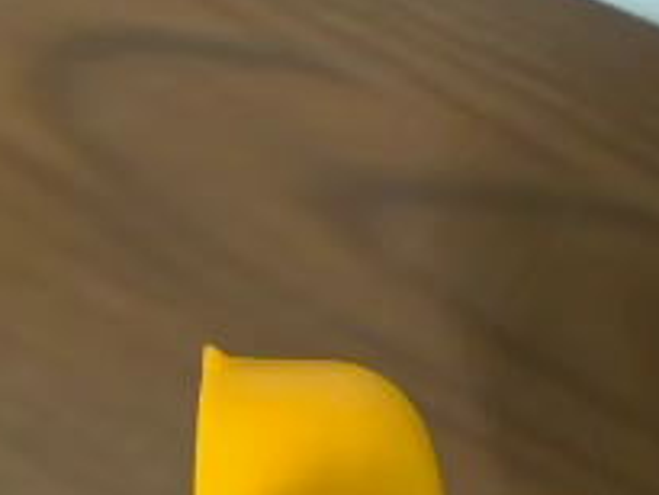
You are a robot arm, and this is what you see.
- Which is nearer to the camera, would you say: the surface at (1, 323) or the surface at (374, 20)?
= surface at (1, 323)
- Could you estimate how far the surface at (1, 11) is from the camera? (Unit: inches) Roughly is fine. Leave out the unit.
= 14
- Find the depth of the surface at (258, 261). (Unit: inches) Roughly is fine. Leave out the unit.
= 13
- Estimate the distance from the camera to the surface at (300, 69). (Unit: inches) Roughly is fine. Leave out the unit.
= 14
